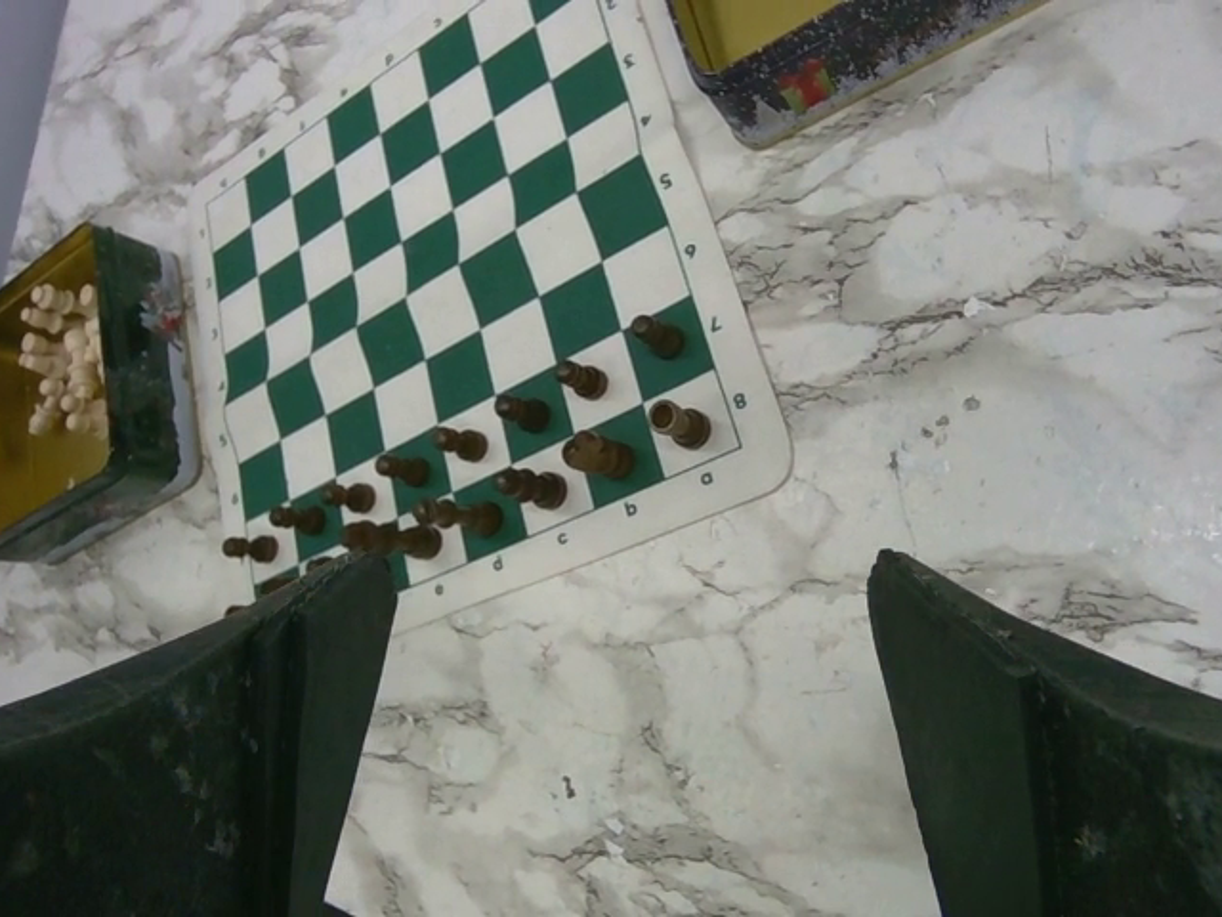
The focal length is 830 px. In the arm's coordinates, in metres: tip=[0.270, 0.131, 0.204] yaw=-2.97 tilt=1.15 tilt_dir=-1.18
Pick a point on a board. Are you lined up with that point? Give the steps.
Board: pixel (451, 224)
Going straight down, the gripper lands at: (869, 611)
Error right in the image ~ -0.204 m
Error up in the image ~ 0.208 m
Image right, in the arm's axes = (cos(yaw), sin(yaw)) = (cos(-2.97), sin(-2.97)) = (-0.985, -0.171)
Image up, in the arm's axes = (-sin(yaw), cos(yaw)) = (0.171, -0.985)
Move = error right * image right + error up * image up = -0.204 * (-0.985, -0.171) + 0.208 * (0.171, -0.985) = (0.237, -0.170) m
Target = tip + move = (0.270, 0.131) + (0.237, -0.170) = (0.507, -0.039) m
Length of the move = sqrt(0.237**2 + (-0.170)**2) = 0.292 m
Lined up (within 0.02 m)? 0.292 >= 0.02, so no
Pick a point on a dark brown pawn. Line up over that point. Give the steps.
Dark brown pawn: pixel (659, 335)
Going straight down, the gripper lands at: (869, 611)
Error right in the image ~ -0.076 m
Error up in the image ~ 0.118 m
Image right, in the arm's axes = (cos(yaw), sin(yaw)) = (cos(-2.97), sin(-2.97)) = (-0.985, -0.171)
Image up, in the arm's axes = (-sin(yaw), cos(yaw)) = (0.171, -0.985)
Move = error right * image right + error up * image up = -0.076 * (-0.985, -0.171) + 0.118 * (0.171, -0.985) = (0.095, -0.103) m
Target = tip + move = (0.270, 0.131) + (0.095, -0.103) = (0.365, 0.028) m
Length of the move = sqrt(0.095**2 + (-0.103)**2) = 0.140 m
Lined up before the move (within 0.02 m)? 0.140 >= 0.02, so no
